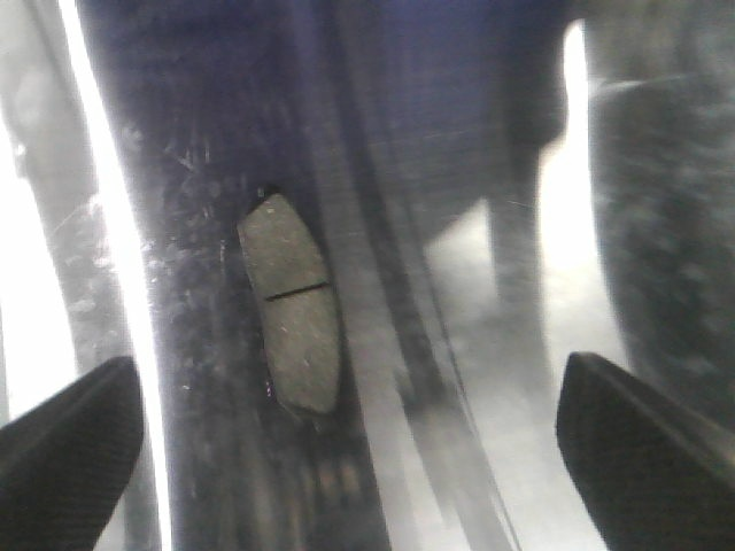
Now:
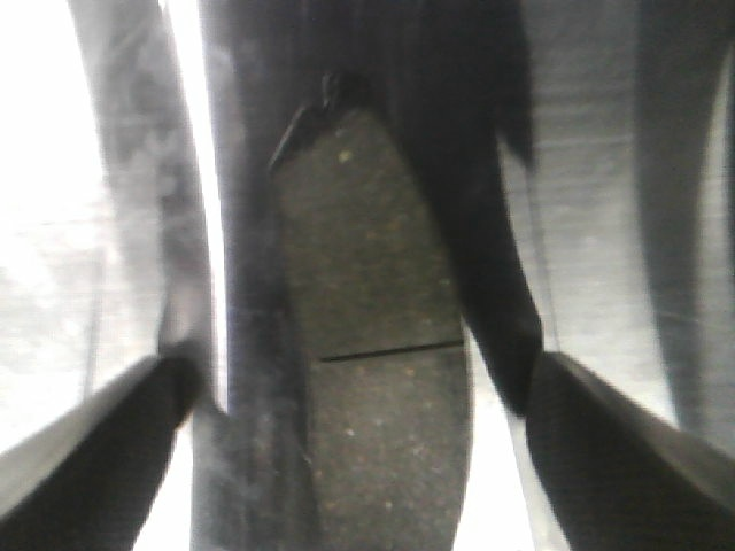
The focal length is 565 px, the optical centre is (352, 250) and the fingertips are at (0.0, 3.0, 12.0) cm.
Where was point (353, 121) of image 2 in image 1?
[272, 198]
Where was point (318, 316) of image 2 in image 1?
[265, 277]
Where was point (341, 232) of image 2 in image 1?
[271, 240]
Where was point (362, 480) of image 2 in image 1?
[292, 351]
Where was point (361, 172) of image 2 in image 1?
[277, 216]
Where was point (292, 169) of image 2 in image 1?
[249, 218]
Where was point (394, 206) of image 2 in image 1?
[292, 228]
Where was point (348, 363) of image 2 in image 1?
[279, 298]
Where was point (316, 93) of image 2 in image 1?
[256, 194]
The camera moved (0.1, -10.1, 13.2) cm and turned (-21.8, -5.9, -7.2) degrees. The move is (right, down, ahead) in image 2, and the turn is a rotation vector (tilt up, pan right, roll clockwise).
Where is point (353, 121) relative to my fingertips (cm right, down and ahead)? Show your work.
Same point in image 1: (272, 198)
Lens distortion: small
With the camera's turn undone = (272, 198) rotated by (21.8, 5.9, 7.2) degrees = (348, -44)
Parallax in y = -44 − 121 = -165 px
Pixels from centre = -44 − 250 = -294 px
Depth = (focal length × move down − pixels from centre × move ahead) / parallax = (565 × (-10.1) − (-294) × 13.2) / (-165) = (-5706.5 − (-3880.8)) / (-165) = -1825.7 / (-165) = 11.1 cm
Right of the camera = (x − centre x) × depth / focal length = (353 − 352) × 11.1 / 565 = 0.0 cm
Down from the camera = (y − centre y) × depth / focal length = (121 − 250) × 11.1 / 565 = -2.5 cm
Offset = (right, down, depth) − fingertips = (0.0, -2.5, 11.1) − (0.0, 3.0, 12.0) = (0.0, -5.5, -0.9) cm
Between the fingers? no
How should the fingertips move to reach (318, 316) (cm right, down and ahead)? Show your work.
Same point in image 1: (265, 277)
Lens distortion: small
With the camera's turn undone = (265, 277) rotated by (21.8, 5.9, 7.2) degrees = (332, 48)
Parallax in y = 48 − 316 = -268 px
Pixels from centre = 48 − 250 = -202 px
Depth = (focal length × move down − pixels from centre × move ahead) / parallax = (565 × (-10.1) − (-202) × 13.2) / (-268) = (-5706.5 − (-2666.4)) / (-268) = -3040.1 / (-268) = 11.3 cm
Right of the camera = (x − centre x) × depth / focal length = (318 − 352) × 11.3 / 565 = -0.7 cm
Down from the camera = (y − centre y) × depth / focal length = (316 − 250) × 11.3 / 565 = 1.3 cm
Offset = (right, down, depth) − fingertips = (-0.7, 1.3, 11.3) − (0.0, 3.0, 12.0) = (-0.7, -1.7, -0.7) cm
Between the fingers? no
